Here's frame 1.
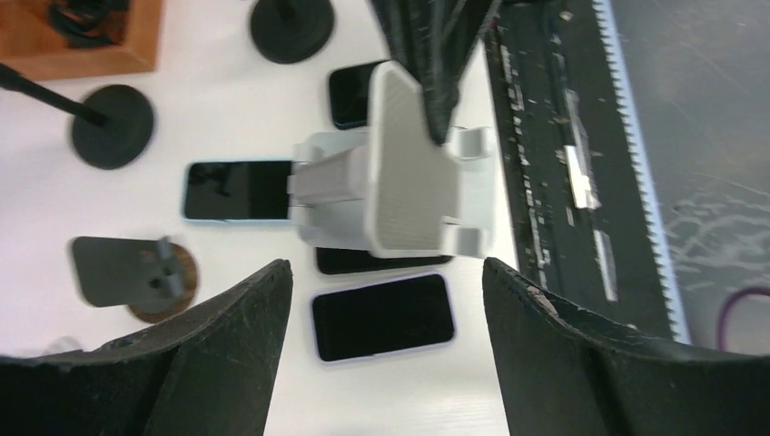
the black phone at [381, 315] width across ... 68 mm
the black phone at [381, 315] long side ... 143 mm
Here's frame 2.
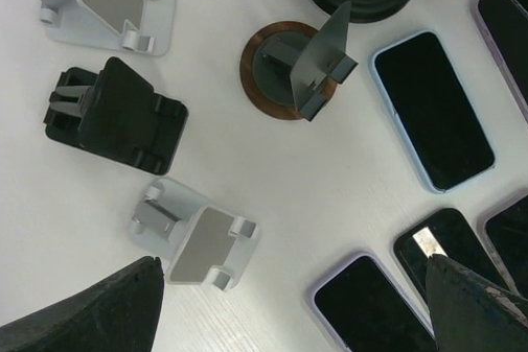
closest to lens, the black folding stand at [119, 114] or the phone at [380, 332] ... The black folding stand
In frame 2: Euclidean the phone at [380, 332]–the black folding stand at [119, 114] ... 293 mm
